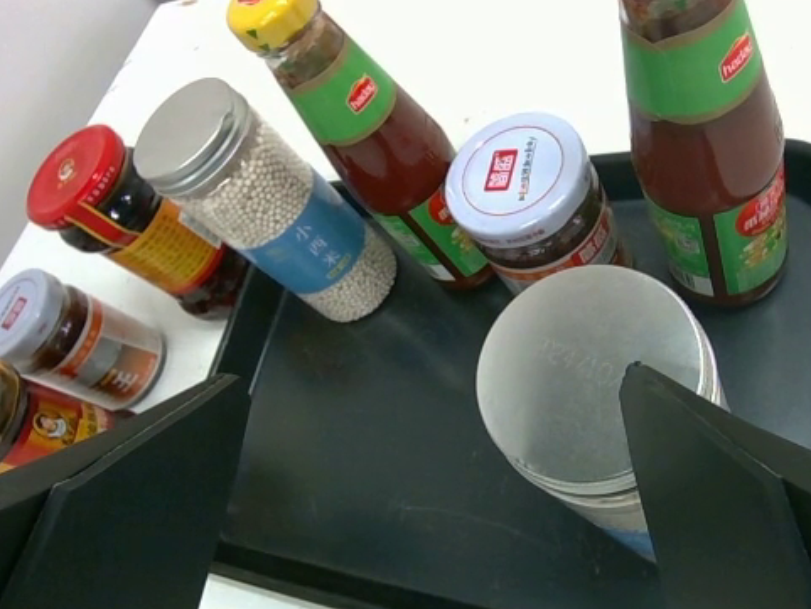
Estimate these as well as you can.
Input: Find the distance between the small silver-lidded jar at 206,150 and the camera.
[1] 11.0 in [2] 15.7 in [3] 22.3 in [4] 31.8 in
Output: [1] 11.0 in
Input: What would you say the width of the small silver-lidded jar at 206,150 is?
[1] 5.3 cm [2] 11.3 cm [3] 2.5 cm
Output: [1] 5.3 cm
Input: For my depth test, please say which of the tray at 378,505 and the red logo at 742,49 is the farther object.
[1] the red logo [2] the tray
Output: [2] the tray
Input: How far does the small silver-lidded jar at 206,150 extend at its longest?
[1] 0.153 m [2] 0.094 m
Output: [1] 0.153 m
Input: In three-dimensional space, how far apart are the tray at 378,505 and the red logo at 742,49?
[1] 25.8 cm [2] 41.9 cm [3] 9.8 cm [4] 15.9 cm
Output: [1] 25.8 cm
